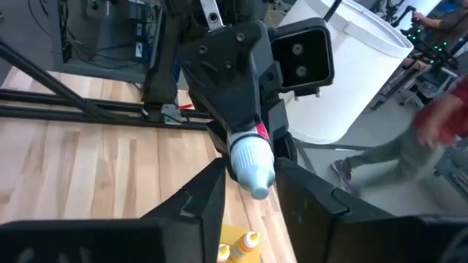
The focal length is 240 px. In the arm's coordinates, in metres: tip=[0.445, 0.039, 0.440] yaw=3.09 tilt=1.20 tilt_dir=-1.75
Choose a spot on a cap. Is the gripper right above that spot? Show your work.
Cap: at (253, 169)
Spot straight below the gripper: (255, 169)
Error right in the picture ≈ -0.008 m
Error up in the picture ≈ -0.013 m
Picture right, in the arm's axes = (cos(yaw), sin(yaw)) = (cos(3.09), sin(3.09)) = (-0.999, 0.052)
Picture up, in the arm's axes = (-sin(yaw), cos(yaw)) = (-0.052, -0.999)
Move = error right × picture right + error up × picture up = -0.008 × (-0.999, 0.052) + (-0.013) × (-0.052, -0.999) = (0.009, 0.013) m
New position = tip + move = (0.445, 0.039) + (0.009, 0.013) = (0.454, 0.052) m
Distance to move = √(0.009² + 0.013²) = 0.016 m
Lined up (within 0.02 m)? 0.016 < 0.02, so yes
